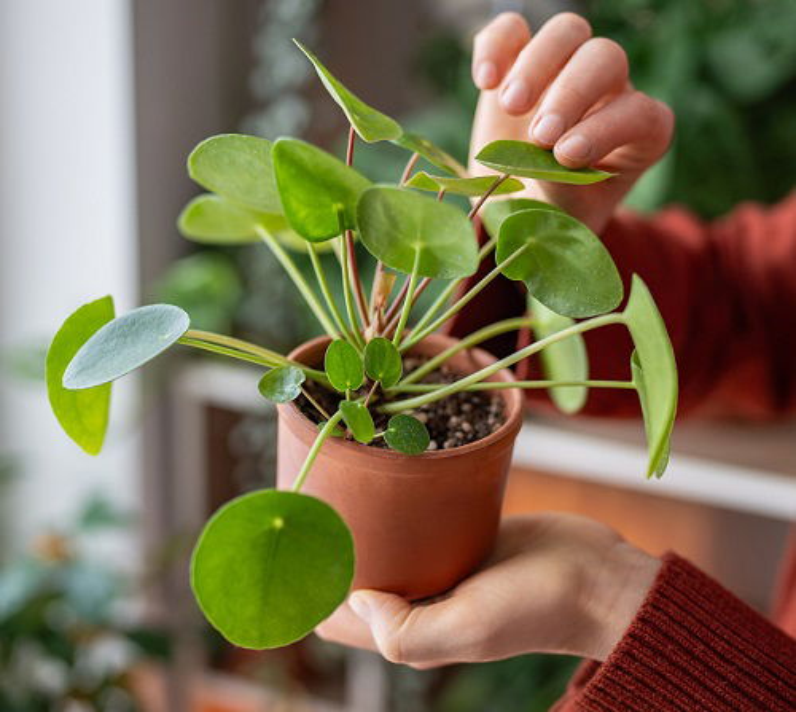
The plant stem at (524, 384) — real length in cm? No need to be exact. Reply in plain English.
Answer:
Best guess, 9 cm.
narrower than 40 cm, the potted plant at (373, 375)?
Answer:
Yes
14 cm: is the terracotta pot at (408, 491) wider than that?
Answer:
No
